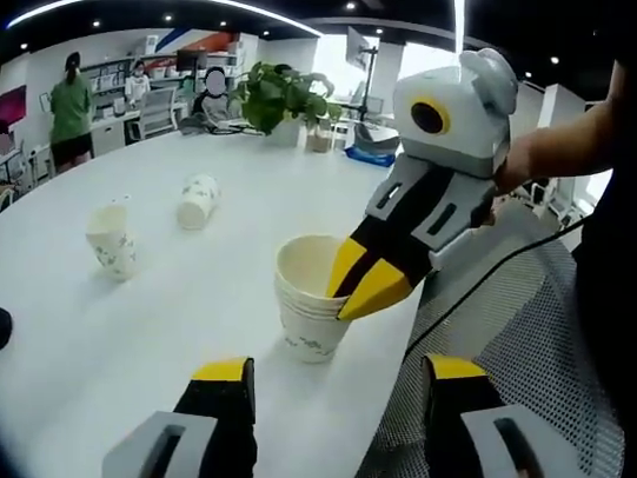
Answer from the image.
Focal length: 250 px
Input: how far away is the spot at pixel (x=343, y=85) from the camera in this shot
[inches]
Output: about 190.1 inches
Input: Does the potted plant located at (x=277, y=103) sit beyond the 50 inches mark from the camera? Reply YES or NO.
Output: NO
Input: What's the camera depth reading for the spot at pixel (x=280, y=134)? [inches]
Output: about 32.2 inches
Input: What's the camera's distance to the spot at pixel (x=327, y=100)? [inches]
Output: about 29.5 inches
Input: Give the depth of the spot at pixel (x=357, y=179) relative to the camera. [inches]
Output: about 25.2 inches
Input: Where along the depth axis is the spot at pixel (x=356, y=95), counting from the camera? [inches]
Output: about 81.6 inches
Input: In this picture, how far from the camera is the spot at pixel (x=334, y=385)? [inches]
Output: about 7.8 inches
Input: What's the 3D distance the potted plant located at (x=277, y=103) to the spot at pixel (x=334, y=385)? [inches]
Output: about 30.4 inches
